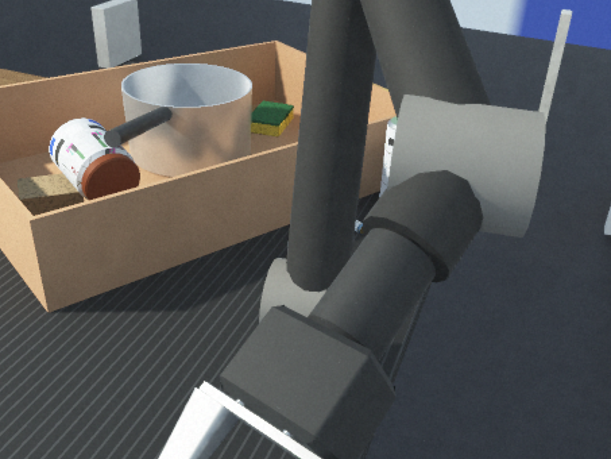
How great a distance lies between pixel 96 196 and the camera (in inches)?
32.96

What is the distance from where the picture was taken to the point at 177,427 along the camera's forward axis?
1.222ft

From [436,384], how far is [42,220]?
1419mm

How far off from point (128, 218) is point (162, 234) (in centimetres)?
5.3

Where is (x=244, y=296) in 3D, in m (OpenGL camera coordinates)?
(-0.072, -0.079, -0.807)

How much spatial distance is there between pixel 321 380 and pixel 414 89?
0.635 ft

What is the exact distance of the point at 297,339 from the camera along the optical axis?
1.165ft

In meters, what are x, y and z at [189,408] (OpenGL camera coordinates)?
(-0.063, -0.098, -0.376)

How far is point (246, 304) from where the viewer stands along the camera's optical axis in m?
0.794

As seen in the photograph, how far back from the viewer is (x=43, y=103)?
1.068 m

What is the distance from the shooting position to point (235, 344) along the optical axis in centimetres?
73.4

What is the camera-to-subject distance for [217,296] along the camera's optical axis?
0.805 metres

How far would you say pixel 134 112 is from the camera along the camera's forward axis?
1.018 m
